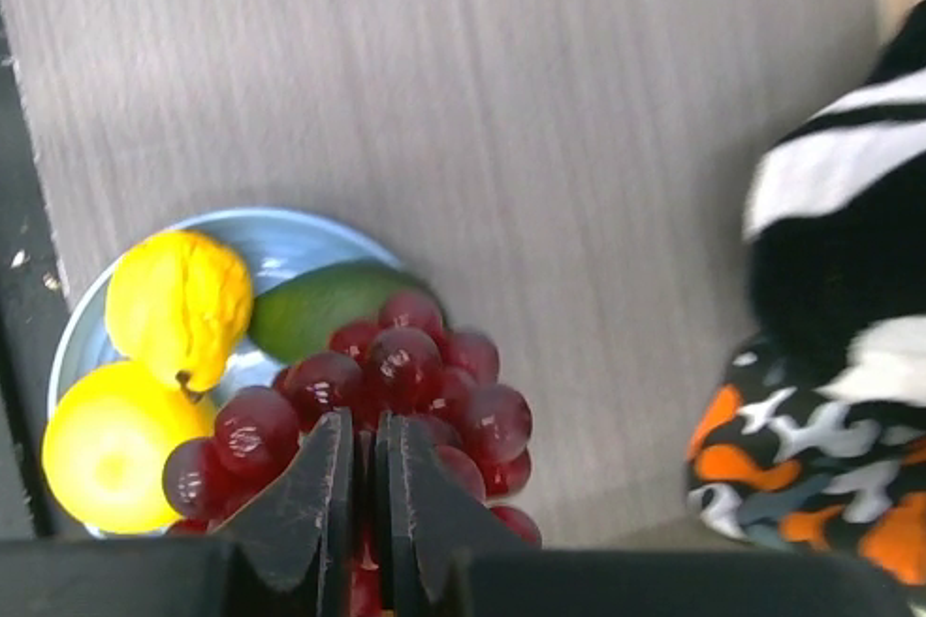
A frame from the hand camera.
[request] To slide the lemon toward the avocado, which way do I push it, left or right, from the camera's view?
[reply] right
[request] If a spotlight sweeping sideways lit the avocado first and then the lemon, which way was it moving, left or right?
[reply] left
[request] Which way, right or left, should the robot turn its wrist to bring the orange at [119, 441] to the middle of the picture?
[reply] left
